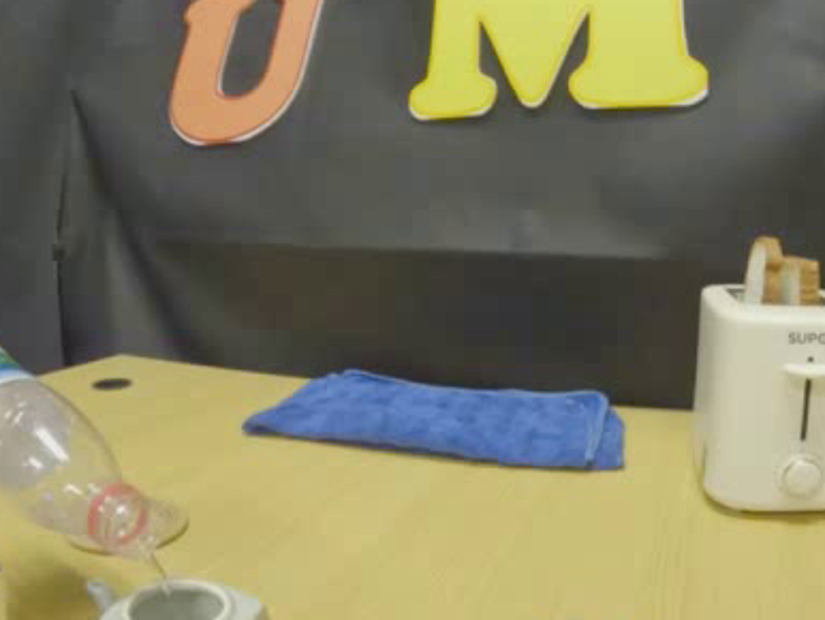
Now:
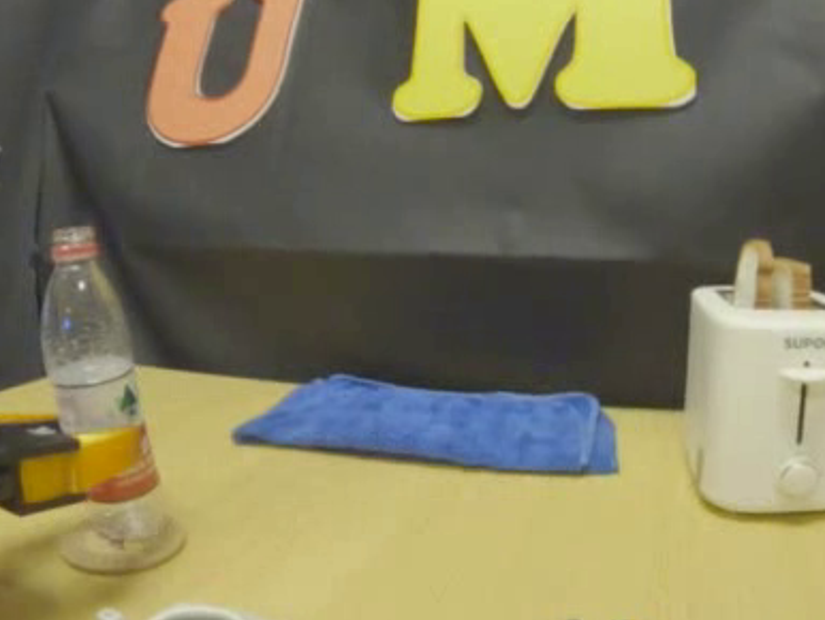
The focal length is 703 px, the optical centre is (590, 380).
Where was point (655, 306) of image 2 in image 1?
[667, 305]
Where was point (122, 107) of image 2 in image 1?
[145, 105]
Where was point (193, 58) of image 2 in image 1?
[215, 57]
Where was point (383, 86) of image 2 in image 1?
[400, 85]
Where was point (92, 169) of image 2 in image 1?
[115, 166]
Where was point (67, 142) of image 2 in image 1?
[90, 138]
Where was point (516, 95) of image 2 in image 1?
[530, 93]
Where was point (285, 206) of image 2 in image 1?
[302, 203]
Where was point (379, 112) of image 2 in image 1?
[396, 110]
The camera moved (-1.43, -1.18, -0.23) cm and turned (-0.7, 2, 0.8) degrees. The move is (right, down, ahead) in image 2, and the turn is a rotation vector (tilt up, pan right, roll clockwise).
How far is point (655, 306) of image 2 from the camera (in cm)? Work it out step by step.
In image 1: (667, 305)
Lens distortion: too large to triangulate
Depth by eye ≈ 75.0 cm
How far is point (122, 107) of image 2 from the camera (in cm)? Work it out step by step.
In image 1: (145, 105)
Lens distortion: too large to triangulate
Depth by eye ≈ 94.7 cm
